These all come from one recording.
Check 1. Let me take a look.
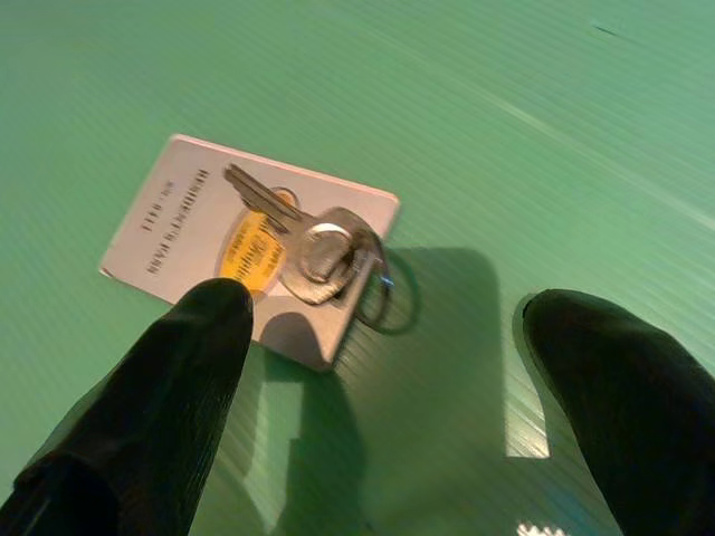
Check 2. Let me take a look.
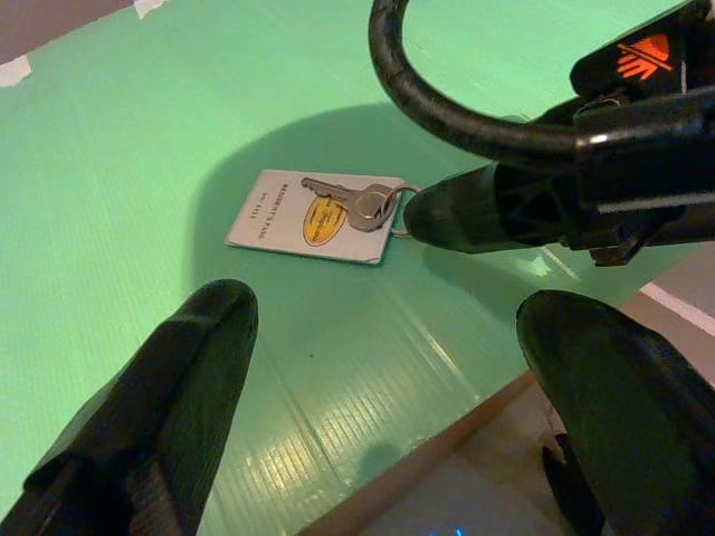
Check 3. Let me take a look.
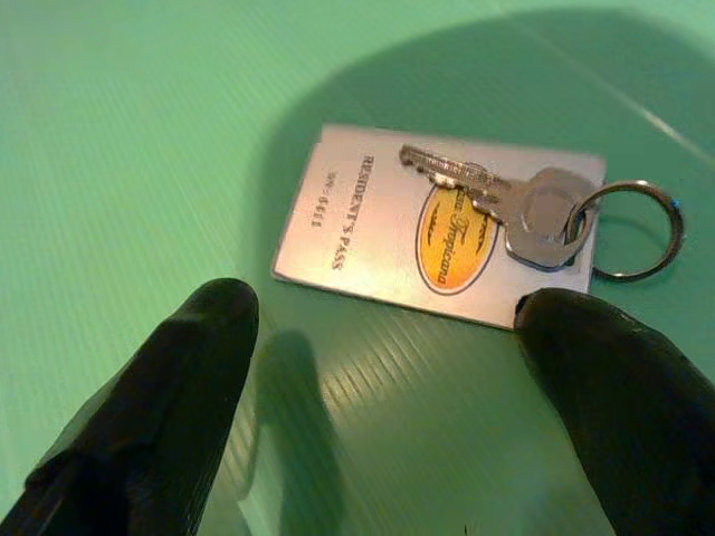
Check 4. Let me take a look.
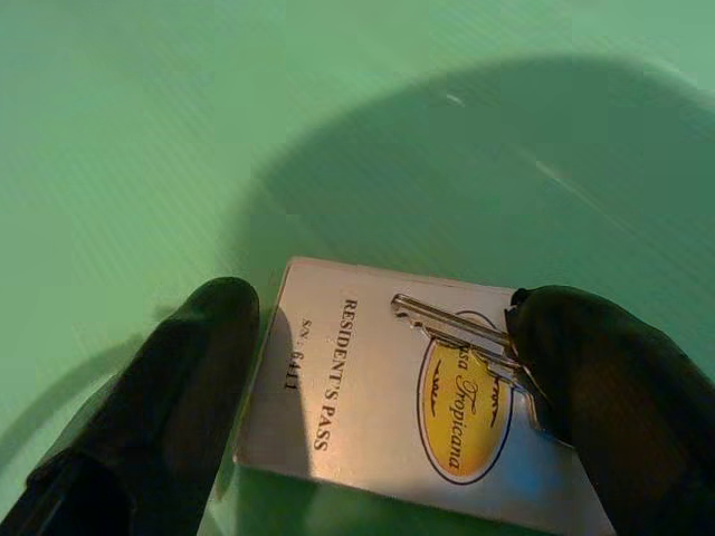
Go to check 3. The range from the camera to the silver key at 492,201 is 11.4 cm.
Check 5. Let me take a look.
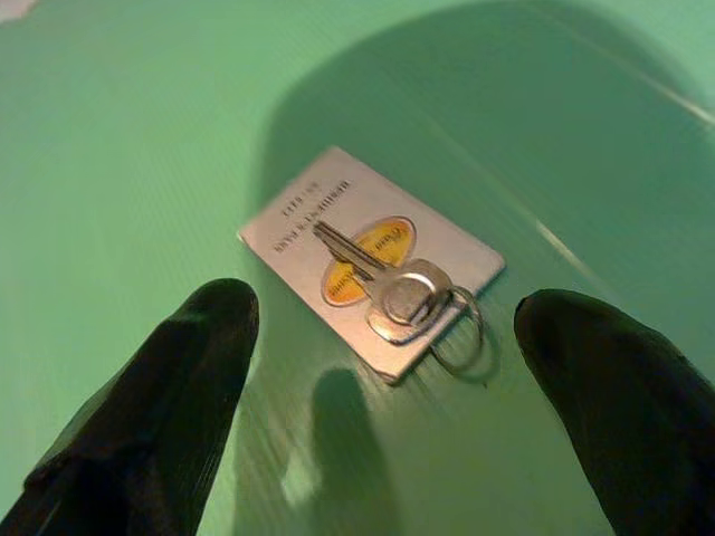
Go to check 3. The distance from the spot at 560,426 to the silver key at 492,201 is 5.5 cm.
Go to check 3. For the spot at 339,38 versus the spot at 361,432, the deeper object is the spot at 339,38.
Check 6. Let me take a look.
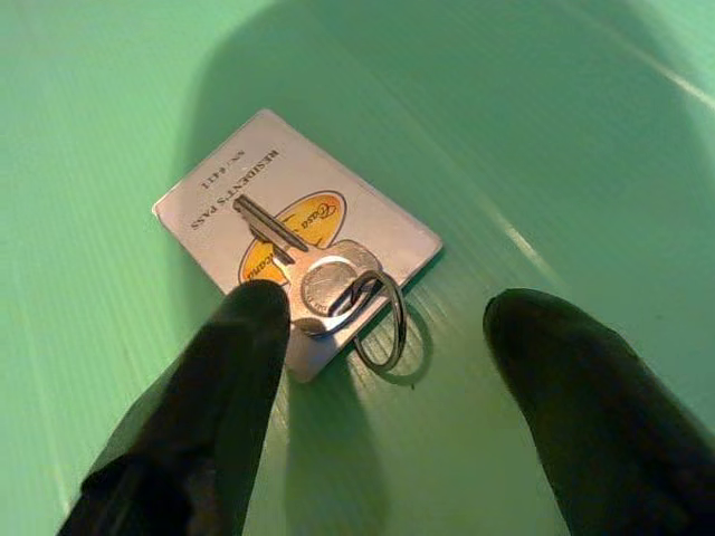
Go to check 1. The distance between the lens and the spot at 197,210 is 14.3 cm.
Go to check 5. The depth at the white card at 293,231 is 15.3 cm.
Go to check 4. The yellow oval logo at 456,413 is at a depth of 9.3 cm.
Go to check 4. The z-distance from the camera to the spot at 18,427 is 11.0 cm.
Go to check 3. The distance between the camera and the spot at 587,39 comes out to 14.1 cm.
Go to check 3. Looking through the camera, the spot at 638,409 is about 6.8 cm away.
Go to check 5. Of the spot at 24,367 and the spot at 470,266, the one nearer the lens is the spot at 470,266.
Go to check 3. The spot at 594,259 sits 11.5 cm from the camera.
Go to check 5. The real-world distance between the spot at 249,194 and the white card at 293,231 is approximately 2.8 cm.
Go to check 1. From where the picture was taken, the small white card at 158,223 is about 14.6 cm away.
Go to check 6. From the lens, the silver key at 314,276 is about 12.2 cm away.
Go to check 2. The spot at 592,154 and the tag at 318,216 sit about 16.6 cm from each other.
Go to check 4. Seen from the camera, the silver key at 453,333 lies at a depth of 9.9 cm.
